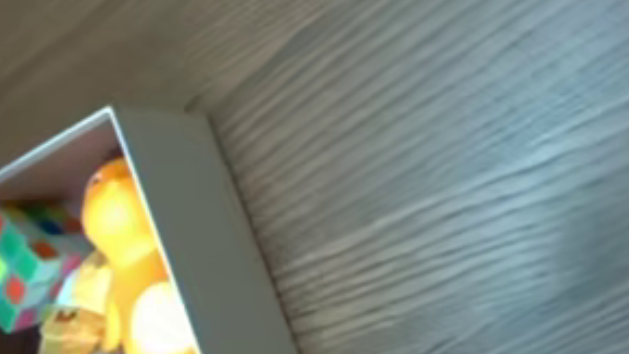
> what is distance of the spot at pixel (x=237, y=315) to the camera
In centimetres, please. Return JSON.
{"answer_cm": 37.7}
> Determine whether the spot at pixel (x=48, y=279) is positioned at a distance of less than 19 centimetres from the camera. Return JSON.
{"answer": false}
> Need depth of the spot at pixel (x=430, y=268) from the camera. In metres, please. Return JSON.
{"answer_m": 0.384}
